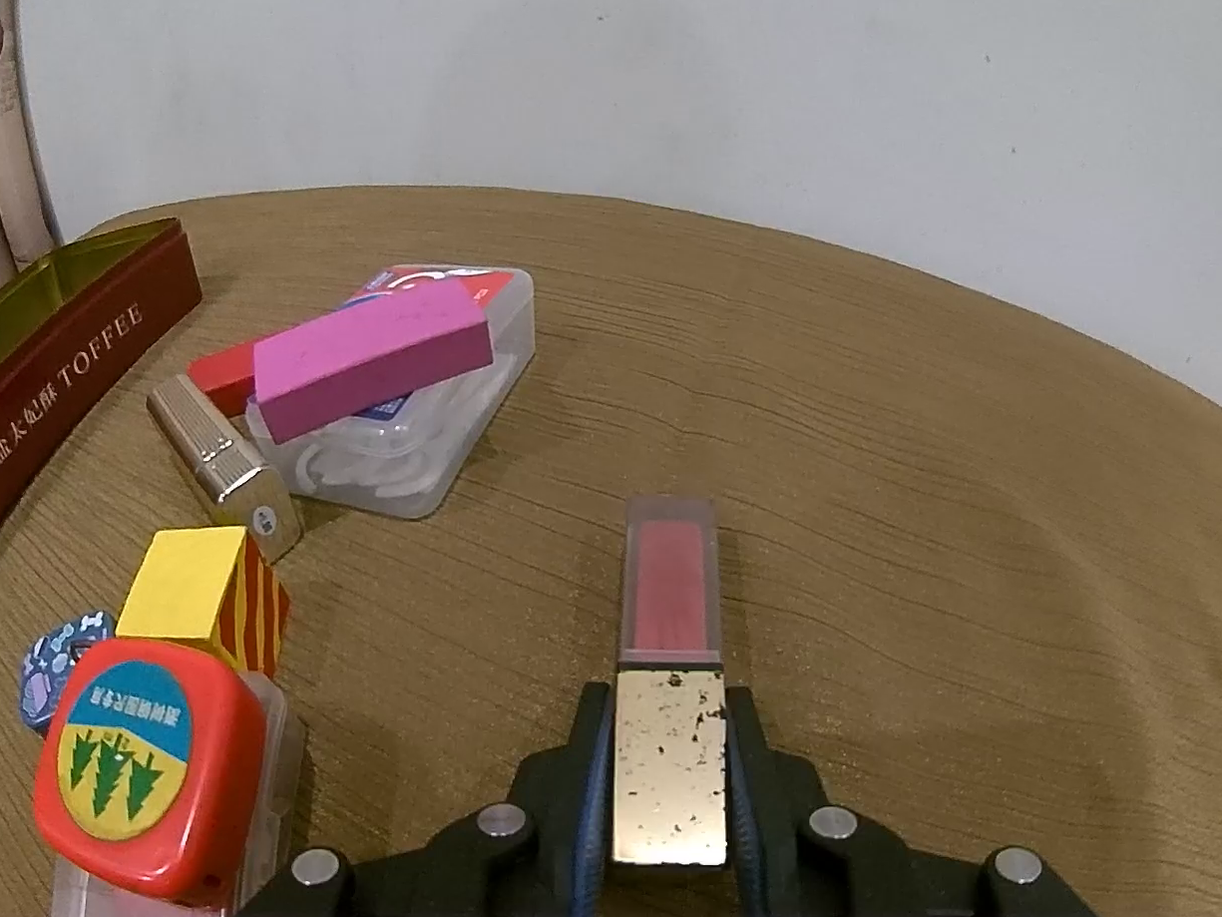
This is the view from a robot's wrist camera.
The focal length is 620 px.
### Where in the image do you see a lip gloss tube, and how far from the camera (in centimeters)? It may not be in the frame, in which case answer 'none'.
(670, 609), 12.8 cm

### Locate a yellow striped block and estimate the distance from the camera (centimeters). It may not be in the frame, in which case answer 'none'.
(205, 601), 11.1 cm

### Give a pixel on a pink block, and its distance along the optical axis in centimeters. It may not be in the frame, in which case answer 'none'.
(370, 360), 14.4 cm

